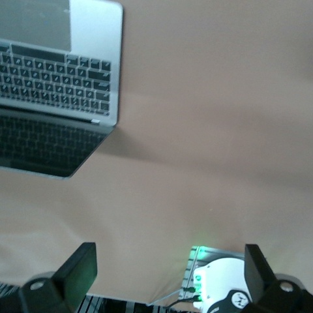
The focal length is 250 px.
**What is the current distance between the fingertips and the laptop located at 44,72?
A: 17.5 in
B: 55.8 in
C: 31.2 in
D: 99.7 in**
A

